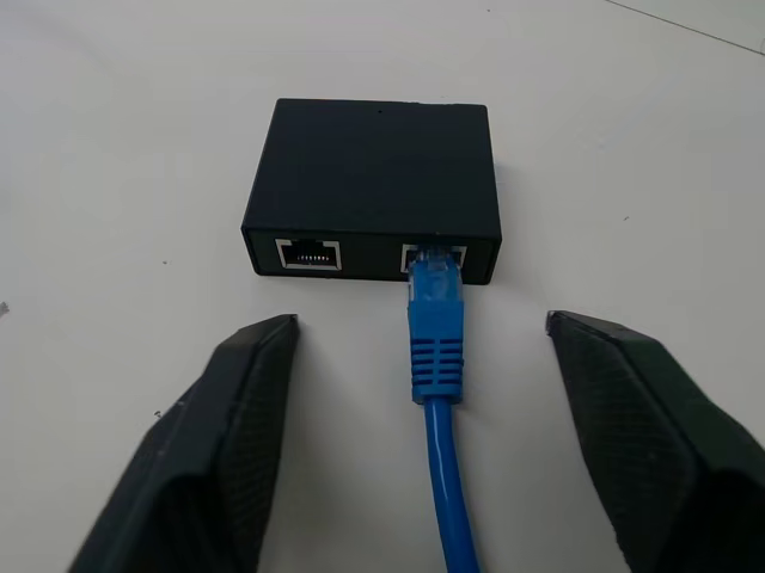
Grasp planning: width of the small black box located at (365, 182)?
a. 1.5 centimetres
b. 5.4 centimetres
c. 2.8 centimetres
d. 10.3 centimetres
b
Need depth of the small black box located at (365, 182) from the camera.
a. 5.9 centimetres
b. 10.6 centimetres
b
